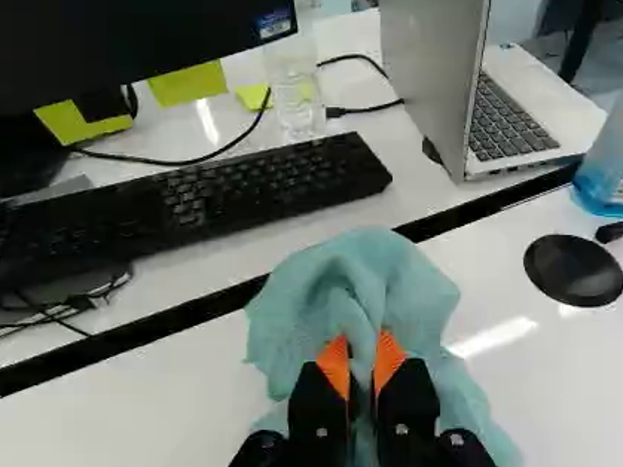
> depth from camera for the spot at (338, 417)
The depth is 4.6 inches.
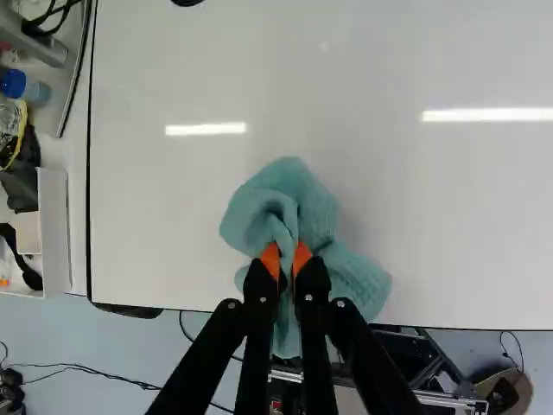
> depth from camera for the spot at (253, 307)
The depth is 4.8 inches.
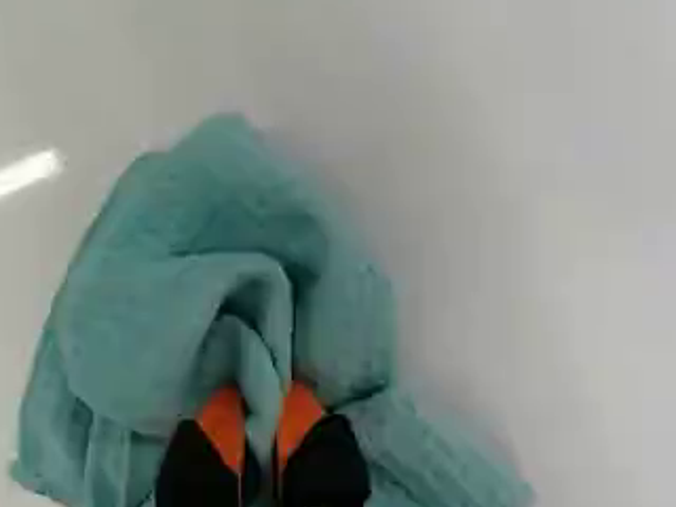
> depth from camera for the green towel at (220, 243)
The depth is 6.4 inches.
